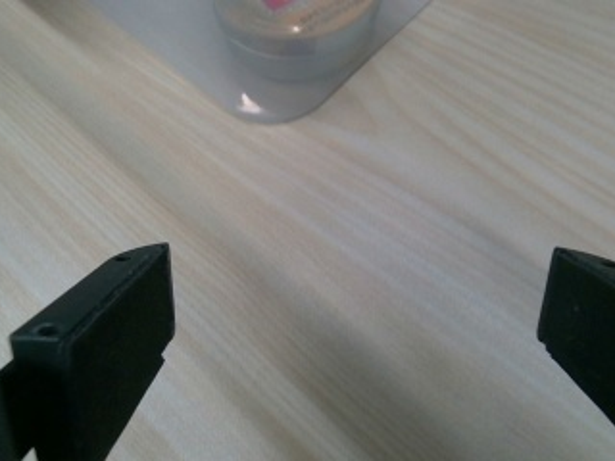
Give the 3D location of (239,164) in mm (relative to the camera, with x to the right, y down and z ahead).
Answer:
(-27, -26, 166)

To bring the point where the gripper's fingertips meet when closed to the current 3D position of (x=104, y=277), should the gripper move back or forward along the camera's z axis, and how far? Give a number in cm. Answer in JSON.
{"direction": "back", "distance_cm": 3.8}

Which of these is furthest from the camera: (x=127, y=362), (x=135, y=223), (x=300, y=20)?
(x=300, y=20)

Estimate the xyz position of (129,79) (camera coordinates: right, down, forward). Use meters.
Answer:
(-0.078, -0.067, 0.185)

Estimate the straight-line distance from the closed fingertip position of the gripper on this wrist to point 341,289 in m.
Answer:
0.04

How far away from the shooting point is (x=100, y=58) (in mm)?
190

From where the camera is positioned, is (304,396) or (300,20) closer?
(304,396)

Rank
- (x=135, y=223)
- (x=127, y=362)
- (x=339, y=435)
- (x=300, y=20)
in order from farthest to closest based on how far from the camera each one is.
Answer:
(x=300, y=20) > (x=135, y=223) > (x=339, y=435) > (x=127, y=362)

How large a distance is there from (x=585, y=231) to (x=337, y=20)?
0.448 feet

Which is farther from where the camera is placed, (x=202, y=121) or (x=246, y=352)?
(x=202, y=121)

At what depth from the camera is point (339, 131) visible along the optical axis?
169mm

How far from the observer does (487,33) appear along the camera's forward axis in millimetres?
185

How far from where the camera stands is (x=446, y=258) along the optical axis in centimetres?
14.8

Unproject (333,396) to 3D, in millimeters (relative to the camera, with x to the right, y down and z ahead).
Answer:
(8, 53, 133)

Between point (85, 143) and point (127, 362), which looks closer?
point (127, 362)

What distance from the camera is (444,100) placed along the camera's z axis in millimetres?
172

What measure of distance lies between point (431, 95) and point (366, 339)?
10.4 centimetres

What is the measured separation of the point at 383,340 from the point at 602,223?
0.09 meters

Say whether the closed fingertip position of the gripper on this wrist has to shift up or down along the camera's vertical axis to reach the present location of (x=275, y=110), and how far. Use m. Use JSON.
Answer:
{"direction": "up", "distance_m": 0.056}

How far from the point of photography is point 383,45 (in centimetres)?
18.5

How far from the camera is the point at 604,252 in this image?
0.478 feet

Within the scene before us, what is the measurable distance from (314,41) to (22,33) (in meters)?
0.14

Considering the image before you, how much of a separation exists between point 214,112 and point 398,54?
0.08 meters

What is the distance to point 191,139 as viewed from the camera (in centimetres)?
17.2

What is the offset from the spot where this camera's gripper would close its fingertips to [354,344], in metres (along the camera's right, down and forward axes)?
(0.005, 0.032, 0.026)

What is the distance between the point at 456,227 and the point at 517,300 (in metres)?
0.03

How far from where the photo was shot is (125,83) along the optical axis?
0.604ft
